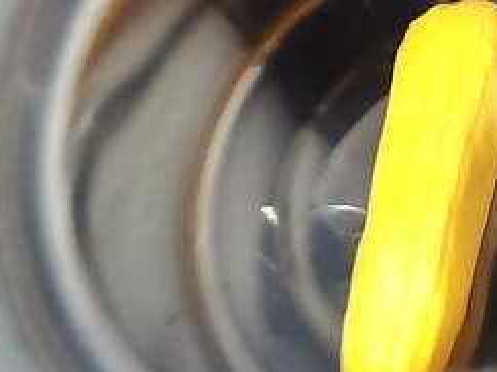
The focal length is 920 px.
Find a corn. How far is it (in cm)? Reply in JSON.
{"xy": [457, 78], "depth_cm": 27.0}
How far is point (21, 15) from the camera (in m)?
0.255
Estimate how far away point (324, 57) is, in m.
0.307
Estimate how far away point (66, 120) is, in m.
0.254
